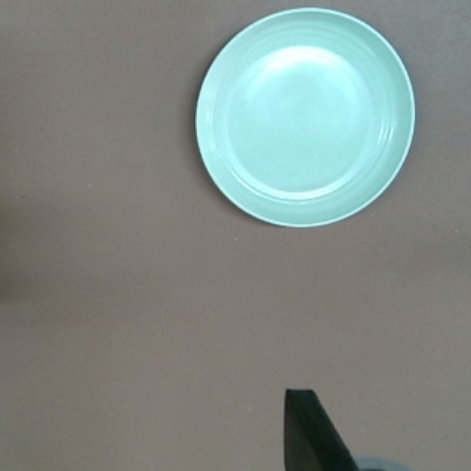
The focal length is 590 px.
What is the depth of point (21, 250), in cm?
58.6
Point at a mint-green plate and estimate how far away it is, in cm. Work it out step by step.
Position in the image: (306, 105)
Endpoints: (226, 196), (384, 39)
Size in pixels = sqrt((384 - 226)^2 + (196 - 39)^2) = 223 px
Actual size ≈ 20.0 cm
Distance from the camera = focal length * actual size / size in pixels = 590 * 20.0 / 223 = 52.9 cm
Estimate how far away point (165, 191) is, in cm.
57.2
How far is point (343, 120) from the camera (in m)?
0.55
